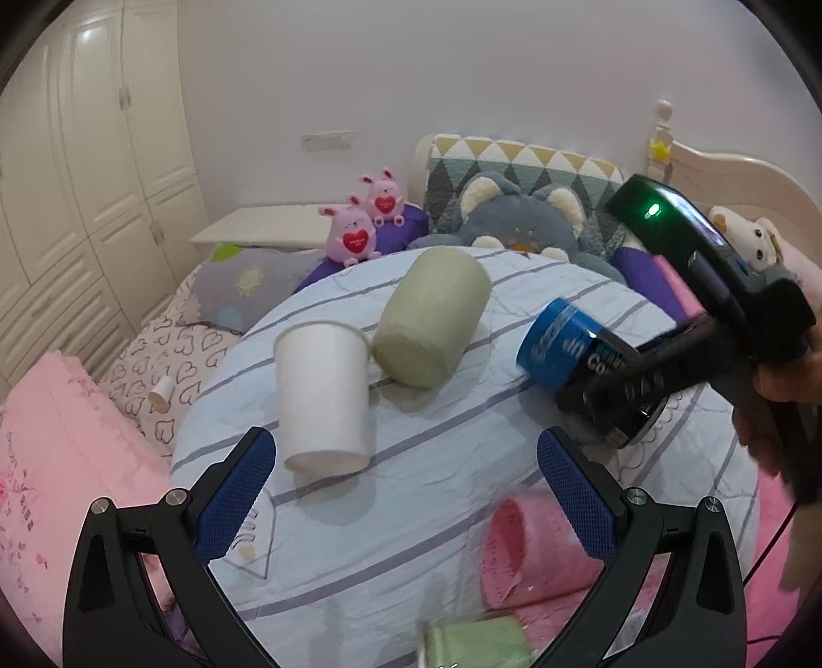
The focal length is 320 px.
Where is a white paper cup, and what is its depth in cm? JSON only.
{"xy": [323, 434], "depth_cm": 16.6}
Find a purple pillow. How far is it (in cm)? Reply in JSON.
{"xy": [392, 240], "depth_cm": 78.8}
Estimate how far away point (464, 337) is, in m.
0.245
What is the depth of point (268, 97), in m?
1.026
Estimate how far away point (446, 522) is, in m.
0.167
